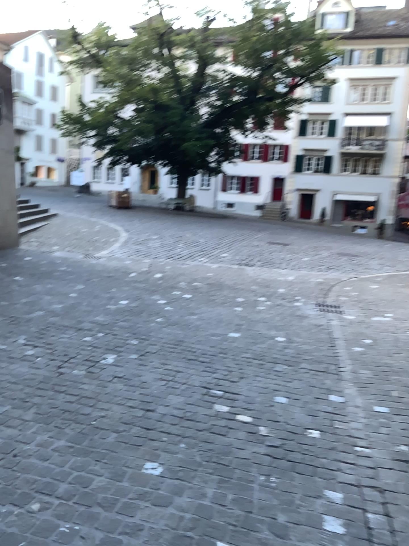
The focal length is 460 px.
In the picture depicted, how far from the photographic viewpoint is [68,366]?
3449mm

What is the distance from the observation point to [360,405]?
3.29 metres

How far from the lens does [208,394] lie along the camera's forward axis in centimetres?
321

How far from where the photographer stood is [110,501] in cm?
202

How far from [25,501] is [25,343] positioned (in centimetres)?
208

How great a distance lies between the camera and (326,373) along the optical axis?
3.85 metres

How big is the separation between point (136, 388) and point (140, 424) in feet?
1.67

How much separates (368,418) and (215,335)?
1.77 m

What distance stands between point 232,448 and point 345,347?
7.78 feet

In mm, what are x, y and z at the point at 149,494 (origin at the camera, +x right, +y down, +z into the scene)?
(-249, 1037, 2088)

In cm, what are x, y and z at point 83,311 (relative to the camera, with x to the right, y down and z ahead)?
(-128, 47, 485)

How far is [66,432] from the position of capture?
2.54m

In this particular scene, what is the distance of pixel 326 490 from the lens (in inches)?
89.2

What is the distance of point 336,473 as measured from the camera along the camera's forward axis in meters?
2.42

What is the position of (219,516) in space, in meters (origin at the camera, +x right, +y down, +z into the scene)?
(0.07, 1.07, 1.97)

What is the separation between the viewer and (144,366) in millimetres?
3598

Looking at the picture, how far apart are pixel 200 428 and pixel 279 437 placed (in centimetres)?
47
